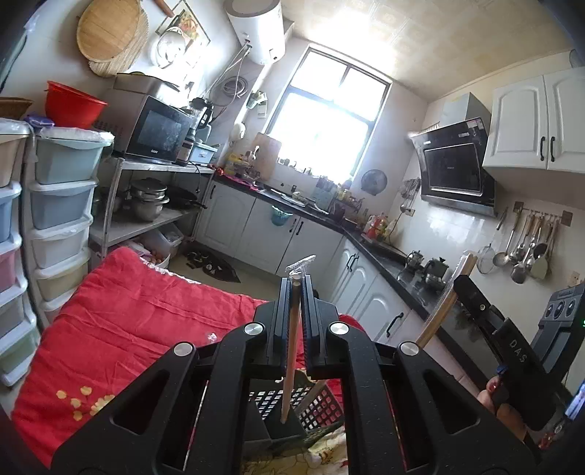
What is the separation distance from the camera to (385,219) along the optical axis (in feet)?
7.150

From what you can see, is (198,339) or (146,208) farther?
(146,208)

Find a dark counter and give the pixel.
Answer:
(387, 266)

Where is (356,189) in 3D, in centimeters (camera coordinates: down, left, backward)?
(-48.3, -70.6, -238.0)

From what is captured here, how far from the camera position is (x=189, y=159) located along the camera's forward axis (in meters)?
1.392

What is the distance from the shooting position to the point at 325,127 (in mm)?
2357

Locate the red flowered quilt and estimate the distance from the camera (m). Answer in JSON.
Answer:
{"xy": [146, 321], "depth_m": 0.364}

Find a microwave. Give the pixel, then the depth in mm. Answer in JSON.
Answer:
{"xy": [157, 135], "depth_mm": 825}

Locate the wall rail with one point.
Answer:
(544,212)

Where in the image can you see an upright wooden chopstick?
(291, 350)

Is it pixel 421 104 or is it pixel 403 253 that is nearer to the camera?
pixel 403 253

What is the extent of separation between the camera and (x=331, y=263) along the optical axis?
1981mm

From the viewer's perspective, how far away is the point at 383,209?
2391 millimetres

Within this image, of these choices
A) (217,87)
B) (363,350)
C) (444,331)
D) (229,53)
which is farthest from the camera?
(217,87)

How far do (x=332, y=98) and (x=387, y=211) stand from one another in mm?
1479

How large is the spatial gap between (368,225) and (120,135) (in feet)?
6.978

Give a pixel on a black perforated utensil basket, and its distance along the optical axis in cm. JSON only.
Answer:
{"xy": [318, 406], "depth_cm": 27.0}

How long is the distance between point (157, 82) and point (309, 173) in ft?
6.161

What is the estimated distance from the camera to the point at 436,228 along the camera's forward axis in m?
1.527

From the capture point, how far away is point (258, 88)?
209.7cm

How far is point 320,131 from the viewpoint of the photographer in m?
2.366

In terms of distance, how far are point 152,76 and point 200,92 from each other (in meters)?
1.018

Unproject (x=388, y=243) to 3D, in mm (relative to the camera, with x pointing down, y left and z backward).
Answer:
(104, -937, -2045)
